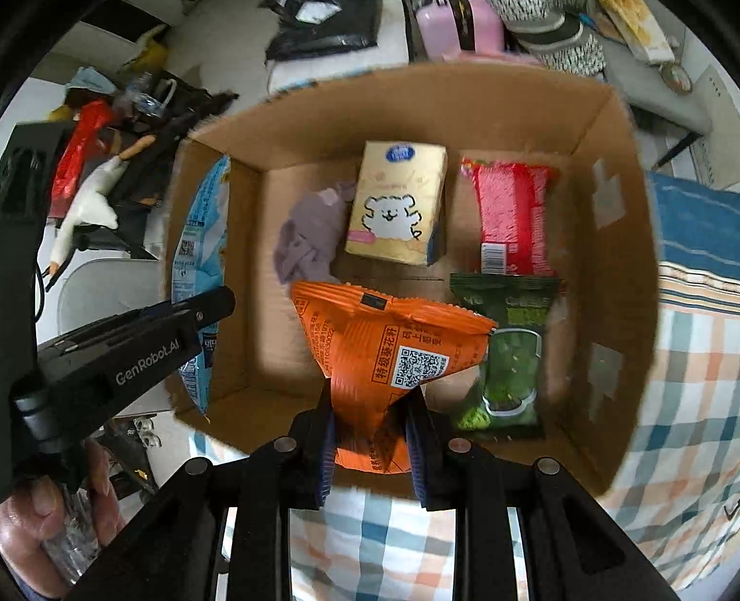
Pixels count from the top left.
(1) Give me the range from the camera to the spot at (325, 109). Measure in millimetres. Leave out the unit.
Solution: 194
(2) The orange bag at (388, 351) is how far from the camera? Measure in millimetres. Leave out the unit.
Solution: 99
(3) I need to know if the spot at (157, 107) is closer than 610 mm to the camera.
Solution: No
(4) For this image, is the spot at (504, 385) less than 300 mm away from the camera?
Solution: Yes
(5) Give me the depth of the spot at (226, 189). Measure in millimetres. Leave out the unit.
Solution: 189
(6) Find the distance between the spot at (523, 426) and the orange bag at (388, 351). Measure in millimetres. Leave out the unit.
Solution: 198
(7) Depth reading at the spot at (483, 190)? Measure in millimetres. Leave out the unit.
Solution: 231
